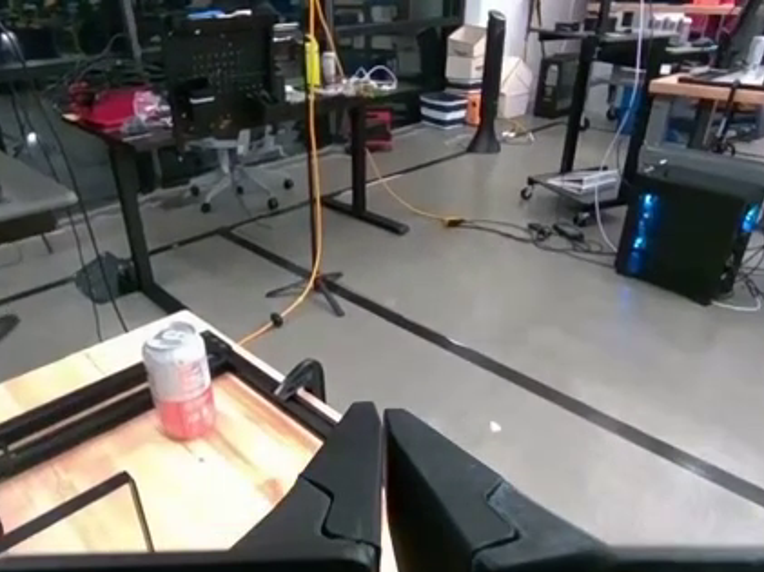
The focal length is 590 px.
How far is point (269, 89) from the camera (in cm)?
244.0
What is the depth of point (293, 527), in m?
0.06
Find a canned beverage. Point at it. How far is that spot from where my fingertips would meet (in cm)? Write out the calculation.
Where the fingertips would meet: at (395, 426), depth ≈ 10.9 cm
Canned beverage: at (171, 353), depth ≈ 60.0 cm
Forward = object depth - fingertip depth = 60.0 - 10.9 = 49.1 cm
Right of the fingertips ≈ -18.1 cm
Down from the fingertips ≈ 0.9 cm
Total distance = sqrt(forward^2 + right^2 + down^2) = sqrt(49.1^2 + (-18.1)^2 + 0.9^2) = 52.3 cm
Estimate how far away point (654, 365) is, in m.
2.23
